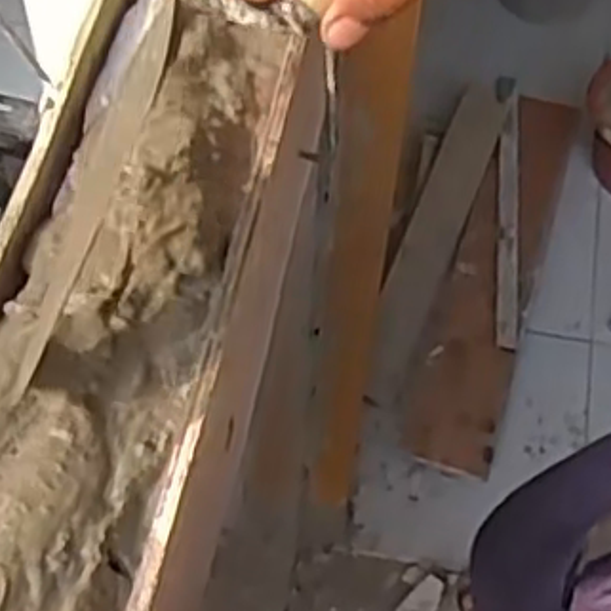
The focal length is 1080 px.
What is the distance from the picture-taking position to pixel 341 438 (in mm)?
1562

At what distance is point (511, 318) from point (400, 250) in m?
0.208

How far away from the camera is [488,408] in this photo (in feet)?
5.067

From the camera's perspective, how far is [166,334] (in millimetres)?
478

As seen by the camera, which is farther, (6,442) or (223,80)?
(223,80)

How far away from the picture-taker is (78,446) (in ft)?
1.418

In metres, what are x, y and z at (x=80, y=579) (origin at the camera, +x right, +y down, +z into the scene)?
(-0.086, 0.105, 0.417)

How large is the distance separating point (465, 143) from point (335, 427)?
0.562 m

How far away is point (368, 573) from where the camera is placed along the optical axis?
1472 mm

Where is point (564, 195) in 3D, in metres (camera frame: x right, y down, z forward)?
(0.439, -0.188, 1.833)

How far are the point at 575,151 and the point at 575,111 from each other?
80 mm

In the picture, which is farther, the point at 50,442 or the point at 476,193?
the point at 476,193

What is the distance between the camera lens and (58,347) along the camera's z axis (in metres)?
0.454

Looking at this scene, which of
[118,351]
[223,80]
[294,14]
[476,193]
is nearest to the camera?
[294,14]

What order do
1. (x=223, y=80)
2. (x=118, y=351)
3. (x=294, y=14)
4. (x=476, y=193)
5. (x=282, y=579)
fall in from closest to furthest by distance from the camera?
(x=294, y=14) < (x=118, y=351) < (x=223, y=80) < (x=282, y=579) < (x=476, y=193)

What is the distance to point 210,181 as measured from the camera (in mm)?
520

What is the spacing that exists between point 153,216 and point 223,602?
1.035 m

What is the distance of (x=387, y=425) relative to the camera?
1588mm

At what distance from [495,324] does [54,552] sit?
1276mm

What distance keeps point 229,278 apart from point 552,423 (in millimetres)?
1173

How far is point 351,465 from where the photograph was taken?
1.547 meters

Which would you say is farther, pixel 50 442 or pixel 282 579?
pixel 282 579

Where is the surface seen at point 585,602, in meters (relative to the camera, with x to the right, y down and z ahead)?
(0.153, 0.163, 0.594)
